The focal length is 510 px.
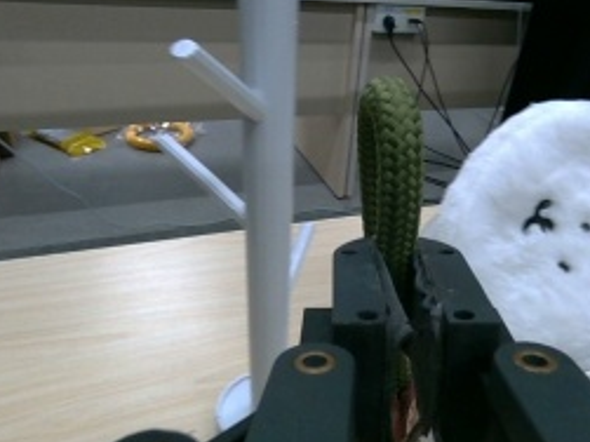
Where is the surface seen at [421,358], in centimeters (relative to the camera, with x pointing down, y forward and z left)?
(2.4, 8.6, -2.2)

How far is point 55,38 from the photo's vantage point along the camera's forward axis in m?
1.37

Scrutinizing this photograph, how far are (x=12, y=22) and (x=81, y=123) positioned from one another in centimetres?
29.1

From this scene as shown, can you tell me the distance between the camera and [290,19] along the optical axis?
174mm

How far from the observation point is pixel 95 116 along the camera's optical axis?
1.52 meters

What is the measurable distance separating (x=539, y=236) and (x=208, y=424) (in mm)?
212

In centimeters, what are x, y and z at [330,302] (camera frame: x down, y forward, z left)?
(6.3, 39.3, -2.8)

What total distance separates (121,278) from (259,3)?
295 mm

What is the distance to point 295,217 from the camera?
1.80 m

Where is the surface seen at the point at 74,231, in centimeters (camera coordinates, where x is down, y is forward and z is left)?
(3.6, 166.8, 67.9)

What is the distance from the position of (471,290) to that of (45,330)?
0.34 meters

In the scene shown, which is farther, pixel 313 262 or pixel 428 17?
pixel 428 17

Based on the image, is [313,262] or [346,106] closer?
[313,262]

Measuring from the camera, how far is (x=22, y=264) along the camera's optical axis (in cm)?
42.4

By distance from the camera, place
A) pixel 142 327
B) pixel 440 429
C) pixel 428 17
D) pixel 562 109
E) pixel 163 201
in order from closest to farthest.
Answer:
pixel 440 429 < pixel 562 109 < pixel 142 327 < pixel 428 17 < pixel 163 201

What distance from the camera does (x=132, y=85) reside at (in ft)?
4.93

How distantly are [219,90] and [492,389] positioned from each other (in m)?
0.13

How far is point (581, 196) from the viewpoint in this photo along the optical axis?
10.22 inches

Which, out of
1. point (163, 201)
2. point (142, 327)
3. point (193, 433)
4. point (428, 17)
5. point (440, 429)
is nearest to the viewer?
point (440, 429)

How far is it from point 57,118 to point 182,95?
33.9 centimetres

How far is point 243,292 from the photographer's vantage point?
0.40 m

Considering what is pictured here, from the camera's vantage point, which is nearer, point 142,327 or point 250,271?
point 250,271

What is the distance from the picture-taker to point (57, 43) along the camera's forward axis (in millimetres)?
1380
